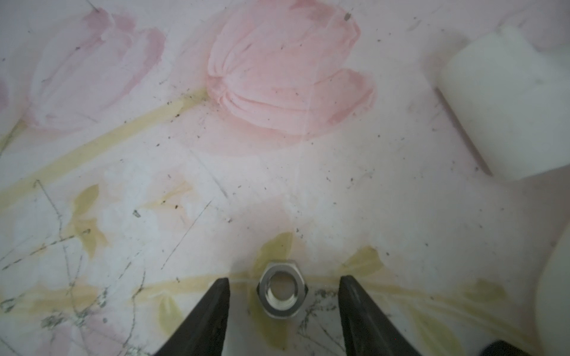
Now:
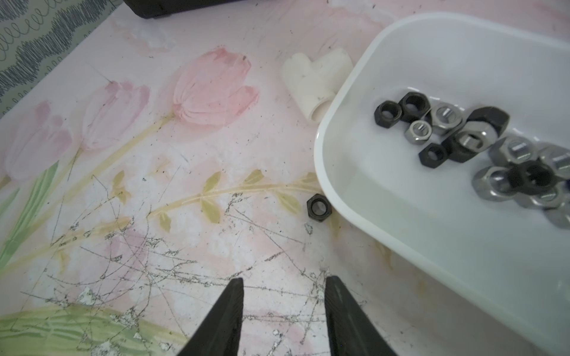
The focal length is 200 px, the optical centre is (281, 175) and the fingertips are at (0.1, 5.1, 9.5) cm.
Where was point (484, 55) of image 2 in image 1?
out of view
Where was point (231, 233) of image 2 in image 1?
out of view
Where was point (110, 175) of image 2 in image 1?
[71, 189]
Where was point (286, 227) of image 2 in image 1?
out of view
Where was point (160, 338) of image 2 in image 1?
out of view
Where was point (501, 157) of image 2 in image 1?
out of view
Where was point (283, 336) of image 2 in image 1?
out of view
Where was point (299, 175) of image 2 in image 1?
[459, 280]
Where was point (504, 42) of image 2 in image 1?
out of view
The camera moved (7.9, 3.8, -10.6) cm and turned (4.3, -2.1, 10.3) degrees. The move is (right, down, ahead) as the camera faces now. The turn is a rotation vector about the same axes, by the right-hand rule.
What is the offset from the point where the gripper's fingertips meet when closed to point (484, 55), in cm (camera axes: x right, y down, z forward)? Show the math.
Match in image 1: out of view, so can't triangulate
Estimated depth ≈ 15.1 cm
Right of the camera ≈ 15.4 cm
Down from the camera ≈ -8.5 cm
Offset = (right, down, depth) − fingertips = (15.4, -8.5, 15.1) − (0.1, 5.1, 9.5) = (15.3, -13.6, 5.6) cm
Would closing now pinch that exact spot? no
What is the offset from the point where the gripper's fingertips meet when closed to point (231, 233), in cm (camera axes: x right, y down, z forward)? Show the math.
Match in image 1: out of view, so can't triangulate
Estimated depth ≈ 18.9 cm
Right of the camera ≈ -4.8 cm
Down from the camera ≈ 5.1 cm
Offset = (right, down, depth) − fingertips = (-4.8, 5.1, 18.9) − (0.1, 5.1, 9.5) = (-4.9, 0.0, 9.4) cm
Would closing now pinch that exact spot? no
